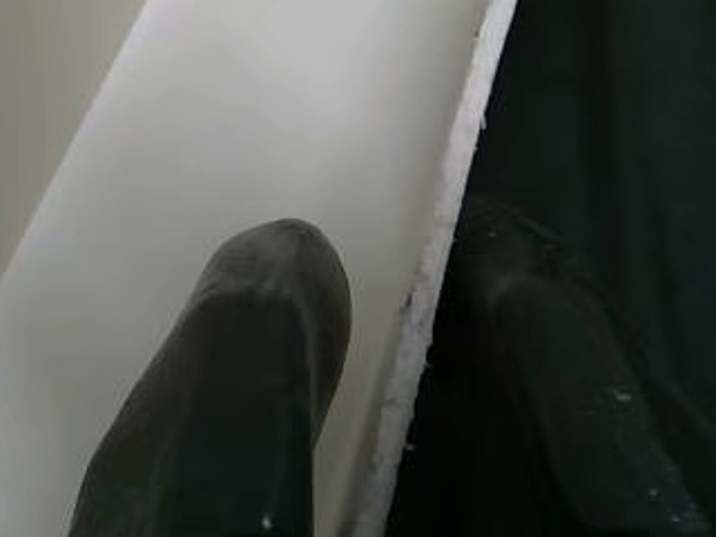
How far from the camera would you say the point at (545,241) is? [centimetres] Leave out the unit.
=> 10.2
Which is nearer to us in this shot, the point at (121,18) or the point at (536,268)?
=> point at (536,268)
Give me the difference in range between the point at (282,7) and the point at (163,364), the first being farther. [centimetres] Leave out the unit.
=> 10.1
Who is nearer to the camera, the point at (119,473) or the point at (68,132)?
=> point at (119,473)
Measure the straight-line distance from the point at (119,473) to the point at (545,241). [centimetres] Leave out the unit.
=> 5.6
